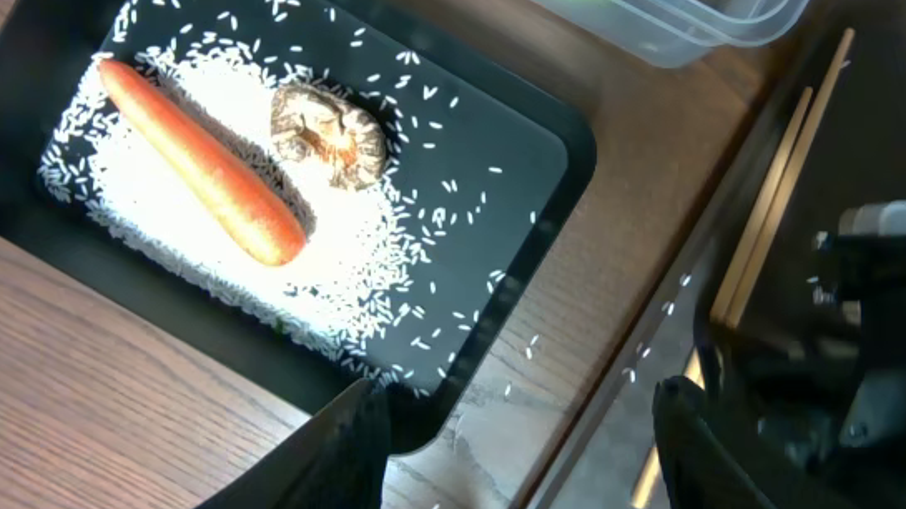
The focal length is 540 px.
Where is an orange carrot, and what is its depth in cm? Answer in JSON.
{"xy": [255, 215], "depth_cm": 26.1}
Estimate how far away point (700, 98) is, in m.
0.288
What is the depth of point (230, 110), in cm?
28.7
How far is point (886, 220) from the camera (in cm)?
16.6
